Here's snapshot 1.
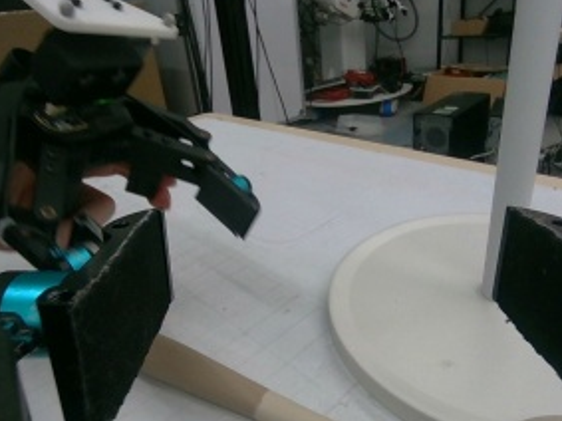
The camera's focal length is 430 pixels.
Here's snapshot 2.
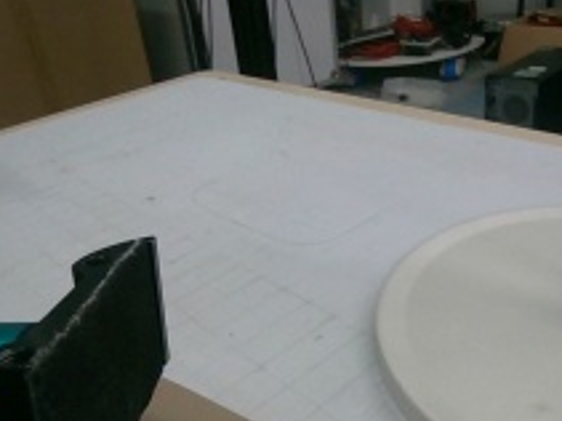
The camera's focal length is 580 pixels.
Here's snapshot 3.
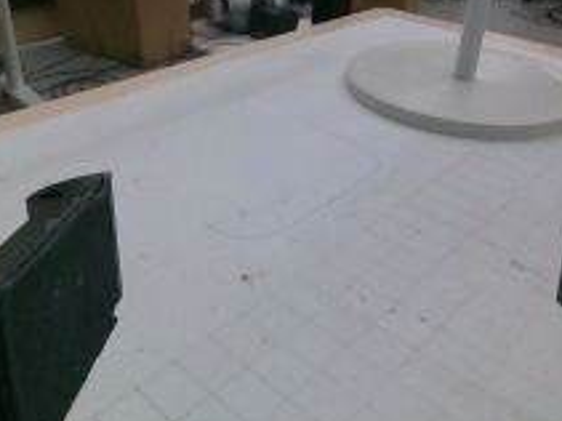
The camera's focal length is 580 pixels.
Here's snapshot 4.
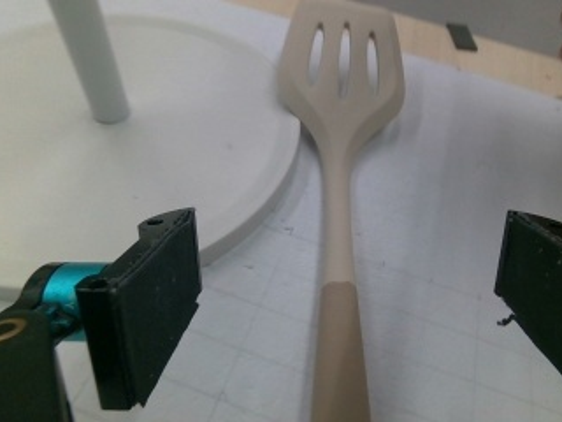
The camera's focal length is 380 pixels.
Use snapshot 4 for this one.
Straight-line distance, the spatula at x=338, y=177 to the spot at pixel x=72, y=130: 14 cm.
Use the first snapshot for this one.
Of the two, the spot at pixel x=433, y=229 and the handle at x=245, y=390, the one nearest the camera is the handle at x=245, y=390.
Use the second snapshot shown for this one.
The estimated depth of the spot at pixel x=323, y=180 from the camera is 44 cm.
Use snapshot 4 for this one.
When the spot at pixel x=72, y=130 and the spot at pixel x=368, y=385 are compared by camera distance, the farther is the spot at pixel x=72, y=130.
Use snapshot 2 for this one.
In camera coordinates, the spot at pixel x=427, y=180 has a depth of 42 cm.
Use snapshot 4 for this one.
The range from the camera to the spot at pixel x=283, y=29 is 30 cm.
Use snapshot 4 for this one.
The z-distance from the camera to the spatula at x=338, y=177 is 21 cm.
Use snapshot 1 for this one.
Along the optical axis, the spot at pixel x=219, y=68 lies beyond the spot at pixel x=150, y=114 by 143 cm.
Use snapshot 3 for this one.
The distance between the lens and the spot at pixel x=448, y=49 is 58 cm.
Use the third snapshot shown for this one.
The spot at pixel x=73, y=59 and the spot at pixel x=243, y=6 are 77 cm apart.
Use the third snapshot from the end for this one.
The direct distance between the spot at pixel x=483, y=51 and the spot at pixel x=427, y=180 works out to 318 cm.
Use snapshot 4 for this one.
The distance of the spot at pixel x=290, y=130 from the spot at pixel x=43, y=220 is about 13 cm.
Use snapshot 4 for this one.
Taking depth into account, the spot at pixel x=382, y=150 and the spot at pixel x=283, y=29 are 14 cm apart.
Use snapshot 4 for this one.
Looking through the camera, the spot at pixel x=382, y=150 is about 23 cm away.
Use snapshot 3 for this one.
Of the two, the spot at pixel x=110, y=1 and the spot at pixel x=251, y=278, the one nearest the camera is the spot at pixel x=251, y=278.
